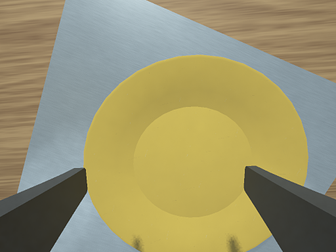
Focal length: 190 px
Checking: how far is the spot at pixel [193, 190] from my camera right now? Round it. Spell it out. twenty-four centimetres
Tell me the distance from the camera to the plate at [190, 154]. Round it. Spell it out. twenty-three centimetres
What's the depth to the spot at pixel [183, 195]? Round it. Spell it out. twenty-four centimetres
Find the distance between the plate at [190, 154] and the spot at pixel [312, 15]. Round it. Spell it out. twenty centimetres
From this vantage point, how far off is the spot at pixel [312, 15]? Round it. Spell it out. twenty centimetres
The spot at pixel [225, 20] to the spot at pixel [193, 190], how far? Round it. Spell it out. twenty-one centimetres
